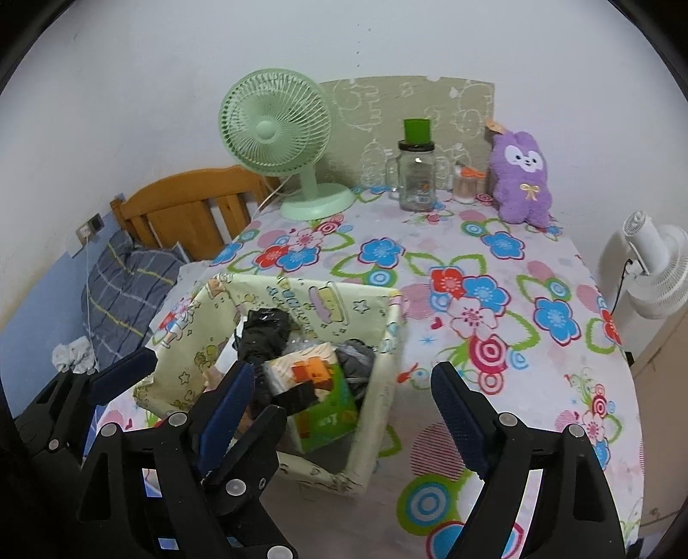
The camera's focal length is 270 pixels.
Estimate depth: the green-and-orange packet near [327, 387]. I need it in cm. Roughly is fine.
18 centimeters
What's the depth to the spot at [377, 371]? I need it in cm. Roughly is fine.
16 centimeters
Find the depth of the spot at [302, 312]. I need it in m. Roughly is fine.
0.25 meters
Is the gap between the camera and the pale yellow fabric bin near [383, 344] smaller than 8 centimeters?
no
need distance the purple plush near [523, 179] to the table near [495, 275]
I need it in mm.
246 millimeters
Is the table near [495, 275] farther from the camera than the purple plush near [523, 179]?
no
